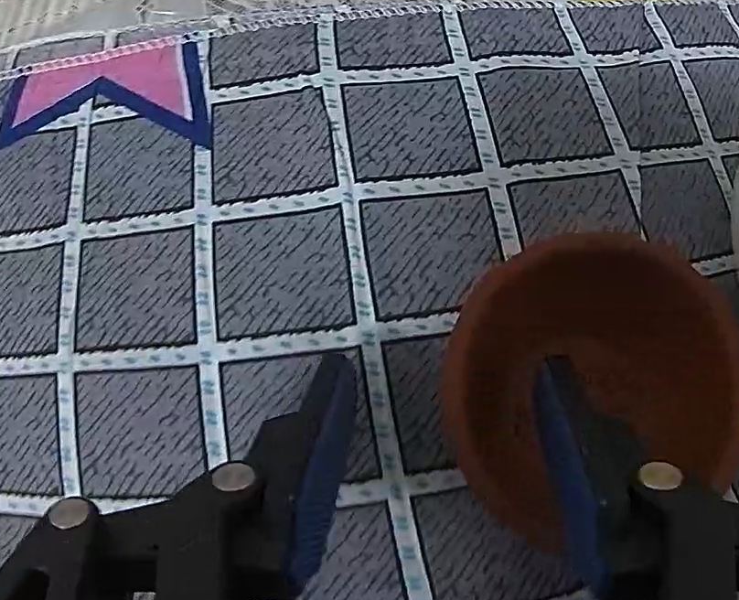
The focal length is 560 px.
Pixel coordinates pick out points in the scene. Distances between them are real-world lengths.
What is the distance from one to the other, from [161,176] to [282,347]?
6.4 centimetres

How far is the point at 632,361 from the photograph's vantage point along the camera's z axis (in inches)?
5.01

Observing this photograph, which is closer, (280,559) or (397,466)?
(280,559)

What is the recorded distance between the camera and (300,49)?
0.166m

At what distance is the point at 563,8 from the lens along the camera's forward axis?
173 mm

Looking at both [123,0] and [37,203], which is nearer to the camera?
[37,203]

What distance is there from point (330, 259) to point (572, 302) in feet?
0.208

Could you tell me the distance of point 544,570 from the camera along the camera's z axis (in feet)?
0.399

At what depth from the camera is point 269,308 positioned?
146 millimetres

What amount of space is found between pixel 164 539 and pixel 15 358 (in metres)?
0.104

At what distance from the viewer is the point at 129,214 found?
15.4 centimetres

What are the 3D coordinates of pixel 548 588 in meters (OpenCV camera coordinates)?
(0.040, 0.071, 0.119)

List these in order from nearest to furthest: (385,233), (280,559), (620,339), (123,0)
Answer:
(280,559) < (620,339) < (385,233) < (123,0)

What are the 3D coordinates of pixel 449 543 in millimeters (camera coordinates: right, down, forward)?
(18, 59, 126)

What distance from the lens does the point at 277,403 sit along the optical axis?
0.138m

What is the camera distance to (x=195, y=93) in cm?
16.3

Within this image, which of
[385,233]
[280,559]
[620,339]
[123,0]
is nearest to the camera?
[280,559]

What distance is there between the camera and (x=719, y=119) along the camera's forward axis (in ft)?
0.533

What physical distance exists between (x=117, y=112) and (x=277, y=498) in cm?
13.7

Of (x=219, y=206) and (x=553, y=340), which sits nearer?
(x=553, y=340)

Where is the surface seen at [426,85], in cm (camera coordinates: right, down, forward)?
(1.7, -6.6, 16.4)

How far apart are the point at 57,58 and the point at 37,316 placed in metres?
0.089

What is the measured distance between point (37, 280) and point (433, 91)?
0.135 meters
